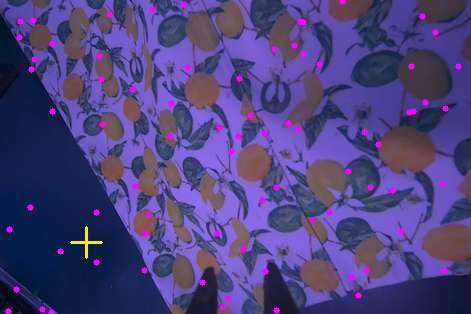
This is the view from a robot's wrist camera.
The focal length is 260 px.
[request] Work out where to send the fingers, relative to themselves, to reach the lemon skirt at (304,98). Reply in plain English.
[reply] The displacement from the fingertips to the lemon skirt at (304,98) in the end-effector frame is 44 mm right, 34 mm up and 88 mm forward.
